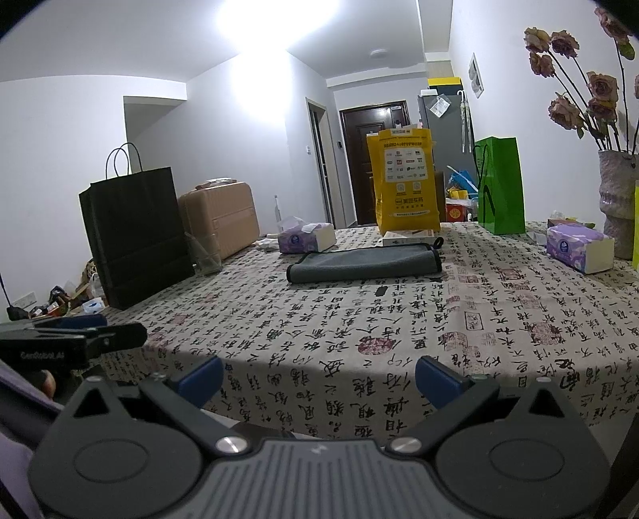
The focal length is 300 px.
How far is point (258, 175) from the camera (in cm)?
318.4
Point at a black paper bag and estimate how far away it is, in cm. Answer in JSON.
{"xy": [131, 215], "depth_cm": 61.6}
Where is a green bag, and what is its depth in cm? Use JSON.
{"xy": [500, 188], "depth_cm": 65.3}
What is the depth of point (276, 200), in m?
3.236
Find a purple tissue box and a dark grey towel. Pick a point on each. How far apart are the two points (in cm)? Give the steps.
Purple tissue box: pixel (564, 246), depth ≈ 42.8 cm
Dark grey towel: pixel (402, 260), depth ≈ 52.1 cm
Gap across the image ≈ 32.6 cm
Depth gap = 52.1 − 42.8 = 9.3 cm
Distance = √(gap across the image² + depth gap²) = √(32.6² + 9.3²) = 33.9 cm
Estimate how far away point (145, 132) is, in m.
3.428
